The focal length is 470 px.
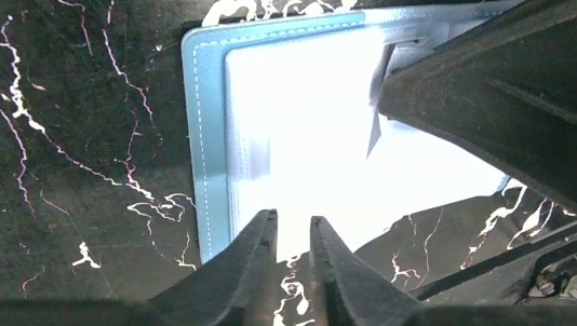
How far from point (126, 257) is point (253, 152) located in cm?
6.5

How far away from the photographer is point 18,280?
167 millimetres

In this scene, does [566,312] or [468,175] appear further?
[468,175]

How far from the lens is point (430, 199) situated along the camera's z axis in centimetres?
23.6

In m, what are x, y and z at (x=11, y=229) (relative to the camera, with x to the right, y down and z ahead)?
(-0.090, 0.022, 0.152)

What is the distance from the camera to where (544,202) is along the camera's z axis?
293mm

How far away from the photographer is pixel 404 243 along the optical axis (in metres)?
0.26

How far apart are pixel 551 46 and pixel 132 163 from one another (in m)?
0.13

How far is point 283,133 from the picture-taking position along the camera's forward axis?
16.7 cm

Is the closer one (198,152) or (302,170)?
(198,152)

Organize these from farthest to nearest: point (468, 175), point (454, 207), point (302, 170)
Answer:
point (454, 207), point (468, 175), point (302, 170)

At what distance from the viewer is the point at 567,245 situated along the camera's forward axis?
14.19 inches

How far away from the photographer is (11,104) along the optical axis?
126 millimetres

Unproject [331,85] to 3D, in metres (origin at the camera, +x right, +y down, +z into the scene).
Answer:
(0.015, -0.026, 0.161)

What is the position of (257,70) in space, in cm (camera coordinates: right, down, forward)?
(-1.0, -2.9, 14.7)

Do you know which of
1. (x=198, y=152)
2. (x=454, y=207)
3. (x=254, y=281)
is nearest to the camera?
(x=254, y=281)

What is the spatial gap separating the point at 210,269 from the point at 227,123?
0.07 metres

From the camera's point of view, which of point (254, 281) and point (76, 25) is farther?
point (76, 25)

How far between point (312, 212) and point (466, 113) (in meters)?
0.08

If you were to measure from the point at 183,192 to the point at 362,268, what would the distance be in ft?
0.30

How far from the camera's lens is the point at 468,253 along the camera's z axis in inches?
11.76

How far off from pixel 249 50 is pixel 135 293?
11.7 cm

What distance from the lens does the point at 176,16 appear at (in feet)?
0.42
